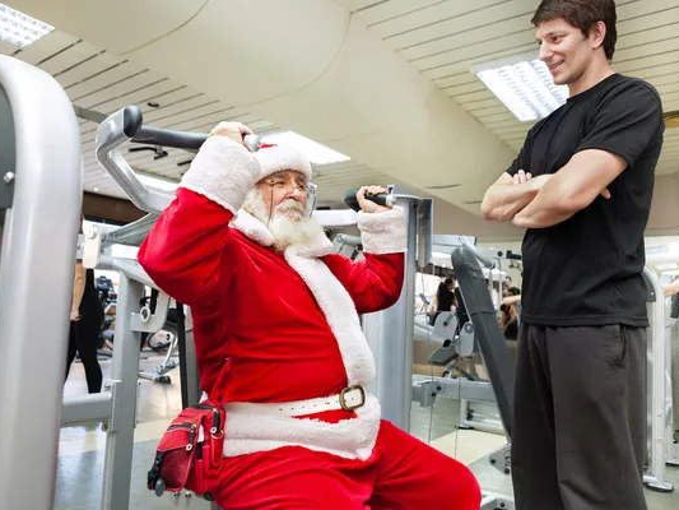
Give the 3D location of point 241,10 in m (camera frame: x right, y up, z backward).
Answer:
(-0.49, 1.21, -2.69)

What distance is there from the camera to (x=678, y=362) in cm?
440

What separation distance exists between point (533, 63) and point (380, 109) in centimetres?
121

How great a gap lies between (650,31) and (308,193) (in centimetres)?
299

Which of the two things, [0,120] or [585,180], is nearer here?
[0,120]

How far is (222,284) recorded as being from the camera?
3.73 ft

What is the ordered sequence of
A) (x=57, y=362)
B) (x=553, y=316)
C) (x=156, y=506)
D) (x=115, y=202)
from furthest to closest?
(x=115, y=202) → (x=156, y=506) → (x=553, y=316) → (x=57, y=362)

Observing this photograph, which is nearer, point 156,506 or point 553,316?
point 553,316

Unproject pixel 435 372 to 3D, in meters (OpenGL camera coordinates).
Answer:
(1.27, -1.56, -7.15)

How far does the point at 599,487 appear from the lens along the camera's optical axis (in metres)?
1.18

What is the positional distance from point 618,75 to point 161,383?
5.74 metres

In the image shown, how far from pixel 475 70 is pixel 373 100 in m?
0.94

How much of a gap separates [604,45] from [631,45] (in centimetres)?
263

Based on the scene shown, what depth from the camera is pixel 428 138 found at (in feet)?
14.3

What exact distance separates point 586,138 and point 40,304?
1.18 m

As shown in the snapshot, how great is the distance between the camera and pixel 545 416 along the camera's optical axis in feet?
4.40

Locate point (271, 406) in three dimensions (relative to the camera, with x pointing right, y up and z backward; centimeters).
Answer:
(-15, -33, -119)

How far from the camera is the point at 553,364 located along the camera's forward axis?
1.26m

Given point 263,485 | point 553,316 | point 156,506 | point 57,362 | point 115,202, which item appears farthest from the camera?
point 115,202

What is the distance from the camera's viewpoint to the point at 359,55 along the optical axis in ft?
11.3

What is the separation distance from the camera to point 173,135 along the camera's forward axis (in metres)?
1.11

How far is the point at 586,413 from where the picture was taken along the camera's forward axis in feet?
3.93

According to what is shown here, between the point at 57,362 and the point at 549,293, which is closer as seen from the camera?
the point at 57,362
